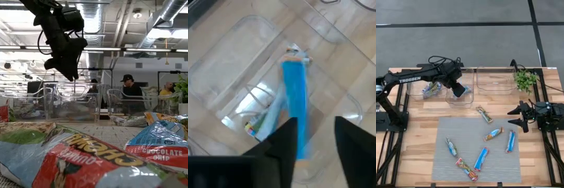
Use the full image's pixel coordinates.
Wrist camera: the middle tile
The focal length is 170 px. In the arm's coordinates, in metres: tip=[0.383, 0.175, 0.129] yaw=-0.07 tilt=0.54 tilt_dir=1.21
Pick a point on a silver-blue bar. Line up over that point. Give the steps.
Silver-blue bar: pixel (264, 119)
Where the gripper would land: (293, 124)
Error right in the image ≈ -0.040 m
Error up in the image ≈ 0.005 m
Image right, in the arm's axes = (cos(yaw), sin(yaw)) = (cos(-0.07), sin(-0.07)) = (0.998, -0.070)
Image up, in the arm's axes = (-sin(yaw), cos(yaw)) = (0.070, 0.998)
Move = error right × image right + error up × image up = -0.040 × (0.998, -0.070) + 0.005 × (0.070, 0.998) = (-0.040, 0.008) m
New position = tip + move = (0.383, 0.175) + (-0.040, 0.008) = (0.343, 0.183) m
Distance to move = √((-0.040)² + 0.008²) = 0.041 m
Already lined up (within 0.02 m)? 0.041 ≥ 0.02, so no
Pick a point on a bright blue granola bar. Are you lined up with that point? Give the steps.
Bright blue granola bar: pixel (292, 99)
Where the gripper would land: (293, 124)
Error right in the image ≈ -0.003 m
Error up in the image ≈ 0.032 m
Image right, in the arm's axes = (cos(yaw), sin(yaw)) = (cos(-0.07), sin(-0.07)) = (0.998, -0.070)
Image up, in the arm's axes = (-sin(yaw), cos(yaw)) = (0.070, 0.998)
Move = error right × image right + error up × image up = -0.003 × (0.998, -0.070) + 0.032 × (0.070, 0.998) = (-0.001, 0.032) m
New position = tip + move = (0.383, 0.175) + (-0.001, 0.032) = (0.382, 0.207) m
Distance to move = √((-0.001)² + 0.032²) = 0.032 m
Lined up (within 0.02 m)? 0.032 ≥ 0.02, so no
